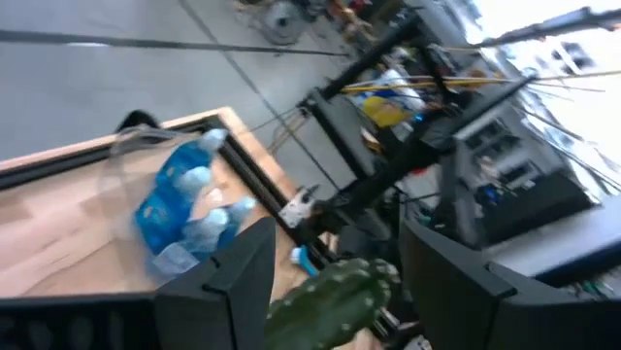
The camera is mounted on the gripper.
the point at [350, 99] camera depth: 1343 millimeters.
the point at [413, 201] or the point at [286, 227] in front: The point at [286, 227].
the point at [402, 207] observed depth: 1192 millimeters.
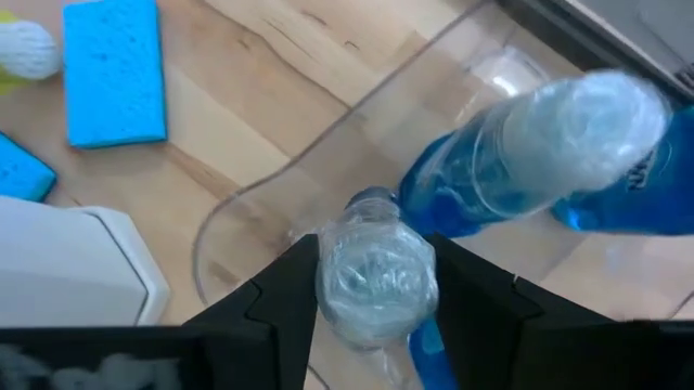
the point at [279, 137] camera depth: 249 millimeters.
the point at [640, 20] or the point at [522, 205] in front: The point at [522, 205].
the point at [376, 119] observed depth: 248 millimeters.
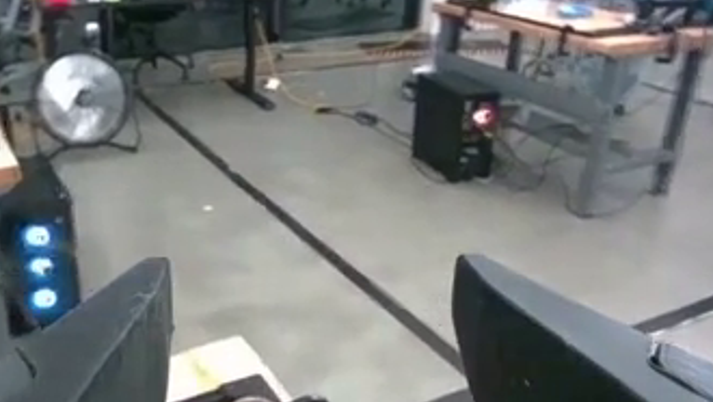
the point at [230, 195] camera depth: 3432 millimeters.
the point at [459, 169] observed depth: 3673 millimeters.
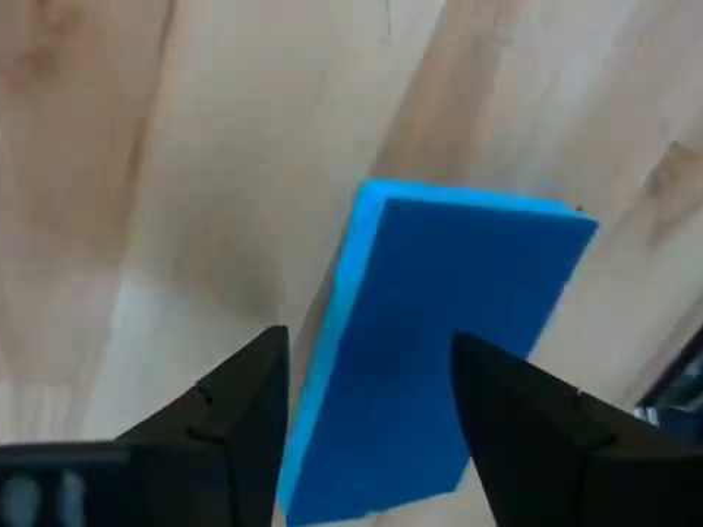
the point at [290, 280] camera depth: 111 millimeters.
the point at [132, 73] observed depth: 77 millimeters.
